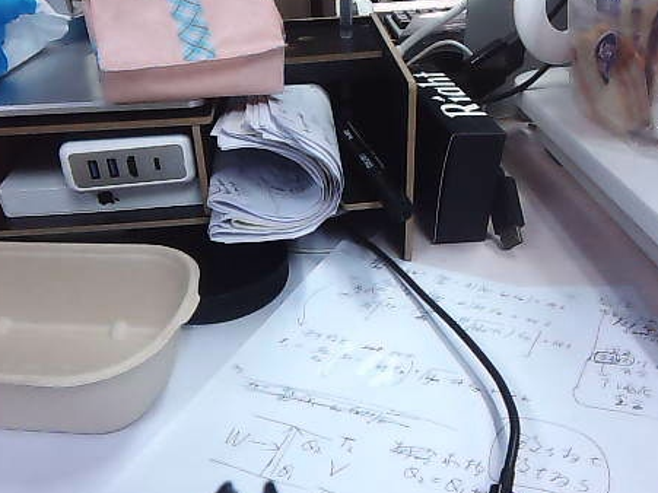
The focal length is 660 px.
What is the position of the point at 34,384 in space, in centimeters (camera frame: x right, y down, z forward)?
(-12.5, 5.8, 28.1)

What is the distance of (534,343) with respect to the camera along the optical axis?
1.203 feet

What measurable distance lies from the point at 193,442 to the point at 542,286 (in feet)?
0.758

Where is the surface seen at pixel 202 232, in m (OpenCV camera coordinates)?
(-0.082, -0.009, 0.428)

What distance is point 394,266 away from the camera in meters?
0.432

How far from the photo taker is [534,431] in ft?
1.024

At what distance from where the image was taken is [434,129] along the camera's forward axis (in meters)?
0.448

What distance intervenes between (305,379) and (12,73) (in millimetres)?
280

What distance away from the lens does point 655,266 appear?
43.1 centimetres

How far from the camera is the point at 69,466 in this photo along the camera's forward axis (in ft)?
0.984

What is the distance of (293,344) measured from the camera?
1.213ft

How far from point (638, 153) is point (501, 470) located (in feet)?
0.810

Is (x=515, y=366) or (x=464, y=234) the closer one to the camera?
(x=515, y=366)

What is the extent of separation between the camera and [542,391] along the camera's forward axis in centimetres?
33.4

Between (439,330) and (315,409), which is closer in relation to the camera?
(315,409)

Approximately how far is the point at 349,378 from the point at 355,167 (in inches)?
6.21

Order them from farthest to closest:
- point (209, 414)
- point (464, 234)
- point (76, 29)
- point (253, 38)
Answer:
point (76, 29)
point (464, 234)
point (253, 38)
point (209, 414)

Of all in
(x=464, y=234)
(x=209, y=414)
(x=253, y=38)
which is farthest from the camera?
(x=464, y=234)

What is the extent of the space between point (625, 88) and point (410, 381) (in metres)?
0.254

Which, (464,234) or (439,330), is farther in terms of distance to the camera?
(464,234)

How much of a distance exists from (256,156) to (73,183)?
0.111 metres

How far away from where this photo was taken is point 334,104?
0.498 meters

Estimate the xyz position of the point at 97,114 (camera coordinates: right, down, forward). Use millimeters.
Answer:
(-136, -77, 384)
